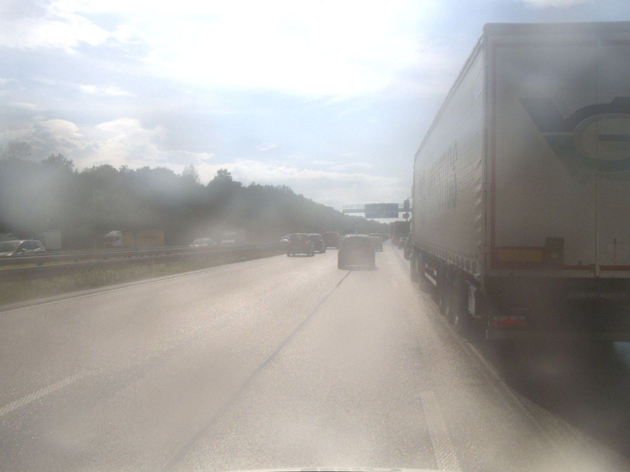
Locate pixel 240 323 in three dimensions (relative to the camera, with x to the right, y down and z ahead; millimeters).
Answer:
(-1284, 1431, 10937)

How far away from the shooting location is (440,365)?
7.38 m

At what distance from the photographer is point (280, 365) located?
7.45 m

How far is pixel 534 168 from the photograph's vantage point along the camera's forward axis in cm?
707

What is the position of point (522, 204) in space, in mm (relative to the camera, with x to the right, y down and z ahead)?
(2370, -344, 7239)

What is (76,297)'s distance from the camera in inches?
595

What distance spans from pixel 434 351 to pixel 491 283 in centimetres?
194

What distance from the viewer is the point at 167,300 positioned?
1486 cm

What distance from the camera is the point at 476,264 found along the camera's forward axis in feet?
26.6

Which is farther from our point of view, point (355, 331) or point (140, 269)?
point (140, 269)

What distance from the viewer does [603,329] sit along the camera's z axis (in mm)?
6896

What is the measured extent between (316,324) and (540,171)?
528 centimetres

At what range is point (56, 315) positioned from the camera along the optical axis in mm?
12038

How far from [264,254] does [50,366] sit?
120 ft

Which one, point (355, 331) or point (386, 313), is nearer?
point (355, 331)

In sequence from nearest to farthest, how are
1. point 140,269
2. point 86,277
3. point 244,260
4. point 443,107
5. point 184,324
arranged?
point 443,107
point 184,324
point 86,277
point 140,269
point 244,260

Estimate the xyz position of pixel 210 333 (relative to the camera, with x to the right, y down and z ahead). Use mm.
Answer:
(-1624, 1442, 9869)

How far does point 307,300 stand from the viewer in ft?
49.6

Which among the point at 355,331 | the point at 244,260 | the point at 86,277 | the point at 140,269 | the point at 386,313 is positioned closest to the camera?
the point at 355,331

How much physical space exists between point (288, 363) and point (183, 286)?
10.7 m

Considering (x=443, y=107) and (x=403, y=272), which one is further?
(x=403, y=272)

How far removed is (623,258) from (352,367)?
3309 millimetres

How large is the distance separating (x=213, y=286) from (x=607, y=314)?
1347 centimetres
